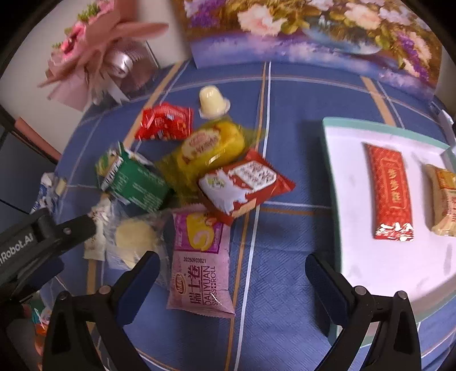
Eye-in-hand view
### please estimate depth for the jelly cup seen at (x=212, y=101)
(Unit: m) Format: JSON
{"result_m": 0.212}

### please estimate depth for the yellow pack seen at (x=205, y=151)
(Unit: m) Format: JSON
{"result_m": 0.162}

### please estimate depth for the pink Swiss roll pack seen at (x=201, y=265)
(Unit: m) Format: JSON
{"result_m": 0.132}

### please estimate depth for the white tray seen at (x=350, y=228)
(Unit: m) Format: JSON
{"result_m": 0.141}

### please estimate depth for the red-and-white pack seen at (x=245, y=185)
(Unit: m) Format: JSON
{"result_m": 0.144}

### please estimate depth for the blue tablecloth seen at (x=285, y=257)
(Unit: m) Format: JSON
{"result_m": 0.152}

